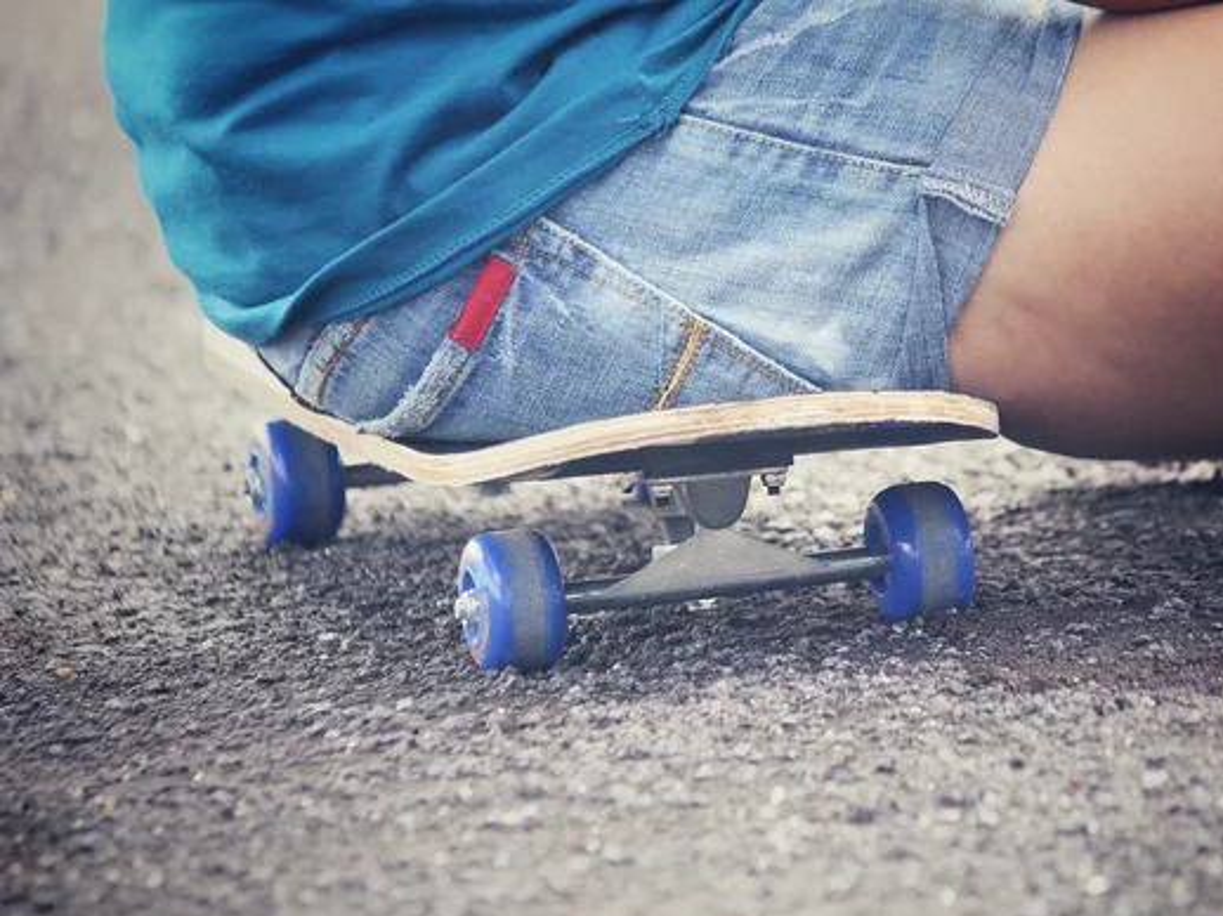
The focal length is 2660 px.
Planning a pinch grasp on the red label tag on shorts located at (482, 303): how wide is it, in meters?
0.013 meters
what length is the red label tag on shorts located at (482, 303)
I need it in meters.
0.040 meters
